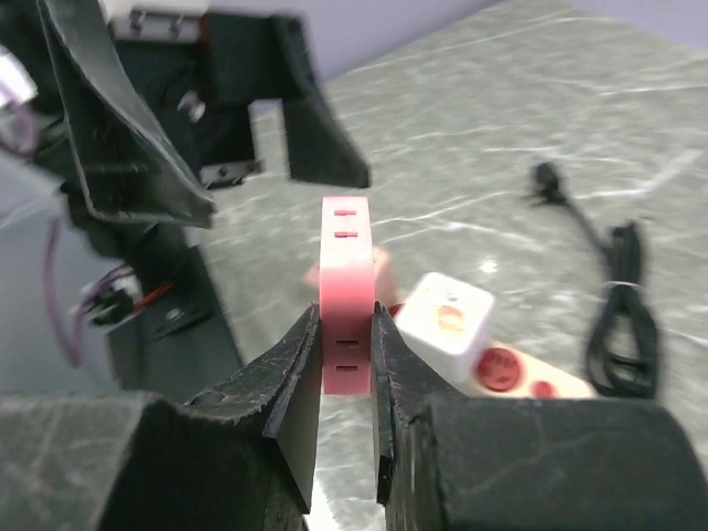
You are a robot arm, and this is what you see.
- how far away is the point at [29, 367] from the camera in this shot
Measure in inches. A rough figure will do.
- Approx. 19 in
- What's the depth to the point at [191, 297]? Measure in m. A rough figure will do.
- Approx. 0.48 m
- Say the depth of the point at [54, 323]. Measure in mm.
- Approx. 504 mm
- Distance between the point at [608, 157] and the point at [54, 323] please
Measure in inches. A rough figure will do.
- Approx. 26 in
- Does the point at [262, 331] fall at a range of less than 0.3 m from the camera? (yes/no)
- No
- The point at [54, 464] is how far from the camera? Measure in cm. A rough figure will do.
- Approx. 3 cm
